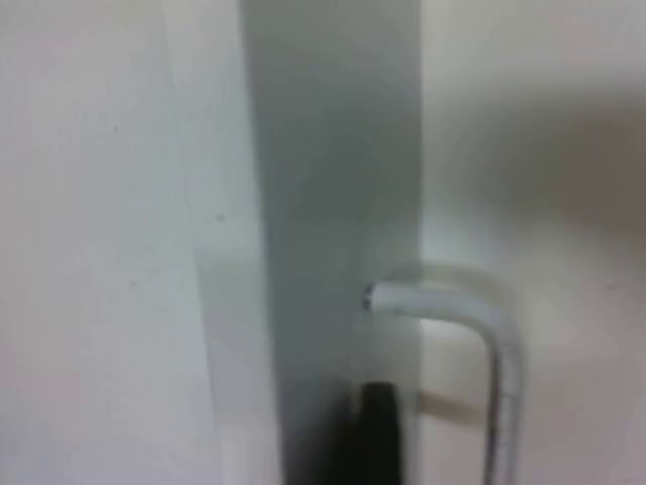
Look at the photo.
In camera coordinates, pixel [525, 198] has a depth of thirteen centimetres.
The distance between the lens and pixel [608, 305] is thirteen centimetres.
Pixel [590, 206] appears at a camera distance of thirteen centimetres.
In the real scene, pixel [608, 305] and pixel [604, 211] are separated by two centimetres, point to point.
